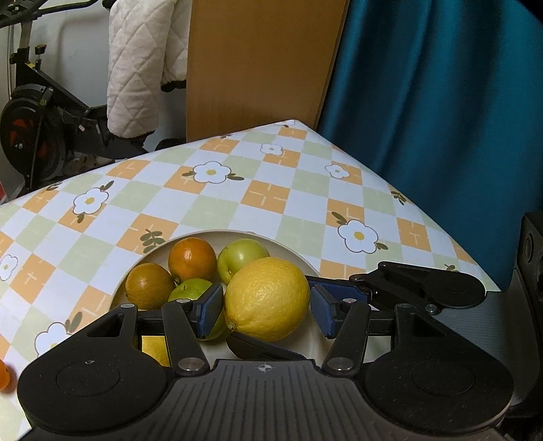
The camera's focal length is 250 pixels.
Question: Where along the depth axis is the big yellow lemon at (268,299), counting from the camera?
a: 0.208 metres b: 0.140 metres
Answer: b

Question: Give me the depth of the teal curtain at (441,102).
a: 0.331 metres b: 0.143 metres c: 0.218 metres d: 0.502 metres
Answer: a

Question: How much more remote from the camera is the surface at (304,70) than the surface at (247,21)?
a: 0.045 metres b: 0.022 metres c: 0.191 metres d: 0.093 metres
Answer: d

